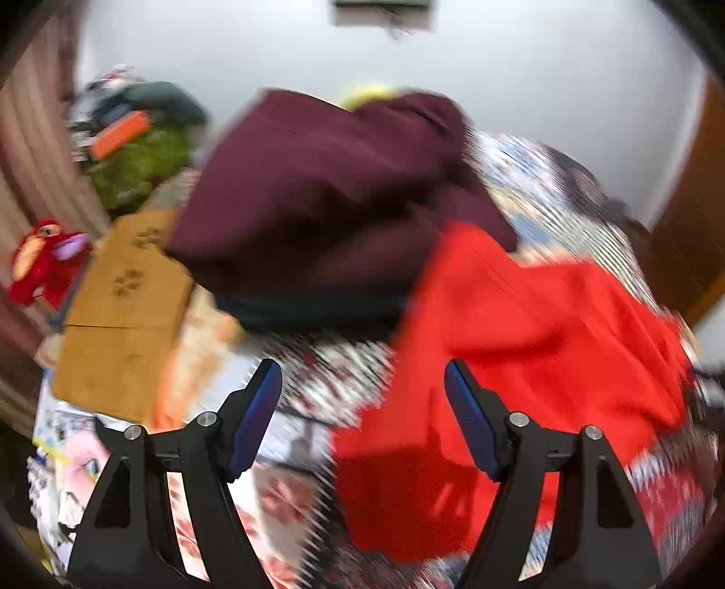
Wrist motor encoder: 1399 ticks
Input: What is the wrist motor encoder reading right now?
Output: 1399 ticks
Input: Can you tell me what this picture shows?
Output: A two-armed pair of black grippers reaches over a cluttered spread of patterned fabrics, with a dark maroon cloth, a bright red cloth and a piece of brown cardboard among the things around it.
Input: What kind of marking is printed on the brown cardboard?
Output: It has dark paw prints on it.
Input: farther from camera: the point at [129, 372] or the point at [201, 86]?
Output: the point at [201, 86]
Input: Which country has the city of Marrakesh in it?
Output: Marrakesh is in Morocco.
Input: I need to know: is the cardboard box at [123, 308] over 70 centimeters from the camera? Yes or no?
Output: no
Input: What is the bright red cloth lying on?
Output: It is lying on top of patterned fabrics.
